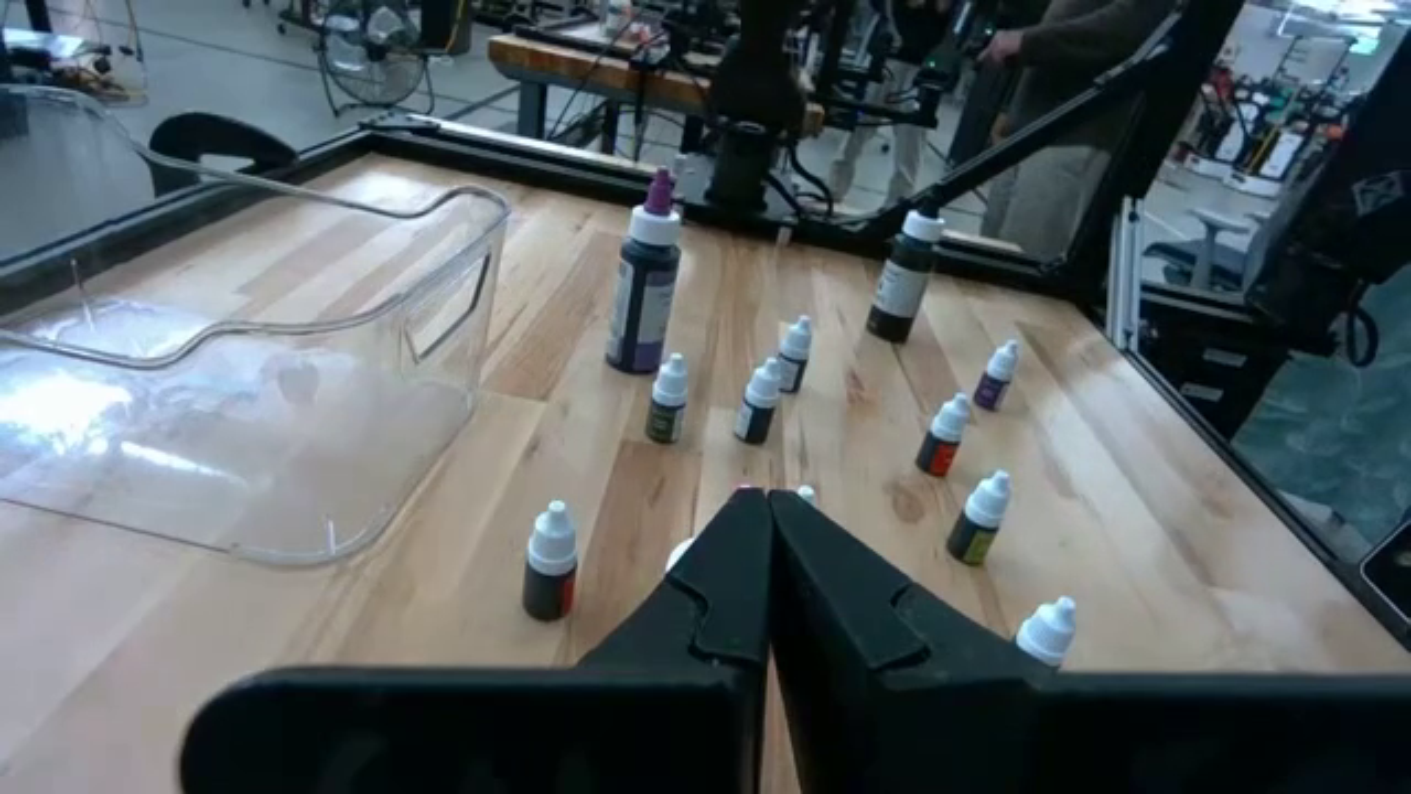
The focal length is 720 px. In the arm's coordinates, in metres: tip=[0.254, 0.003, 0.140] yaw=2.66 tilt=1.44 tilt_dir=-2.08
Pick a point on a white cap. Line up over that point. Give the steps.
White cap: pixel (556, 537)
Spot straight below the gripper: below the image
Gap right in the image ~ -0.047 m
Gap up in the image ~ 0.112 m
Image right, in the arm's axes = (cos(yaw), sin(yaw)) = (cos(2.66), sin(2.66)) = (-0.886, 0.463)
Image up, in the arm's axes = (-sin(yaw), cos(yaw)) = (-0.463, -0.886)
Move = gap right * image right + gap up * image up = -0.047 * (-0.886, 0.463) + 0.112 * (-0.463, -0.886) = (-0.010, -0.121) m
Goal = tip + move = (0.254, 0.003) + (-0.010, -0.121) = (0.244, -0.118) m
Length of the move = sqrt((-0.010)**2 + (-0.121)**2) = 0.121 m
Lined up before moving (within 0.02 m)? 0.121 >= 0.02, so no
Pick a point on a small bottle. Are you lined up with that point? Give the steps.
Small bottle: pixel (977, 526)
Spot straight below the gripper: below the image
Gap right in the image ~ 0.135 m
Gap up in the image ~ 0.180 m
Image right, in the arm's axes = (cos(yaw), sin(yaw)) = (cos(2.66), sin(2.66)) = (-0.886, 0.463)
Image up, in the arm's axes = (-sin(yaw), cos(yaw)) = (-0.463, -0.886)
Move = gap right * image right + gap up * image up = 0.135 * (-0.886, 0.463) + 0.180 * (-0.463, -0.886) = (-0.203, -0.097) m
Goal = tip + move = (0.254, 0.003) + (-0.203, -0.097) = (0.051, -0.094) m
Length of the move = sqrt((-0.203)**2 + (-0.097)**2) = 0.225 m
Lined up (within 0.02 m)? 0.225 >= 0.02, so no
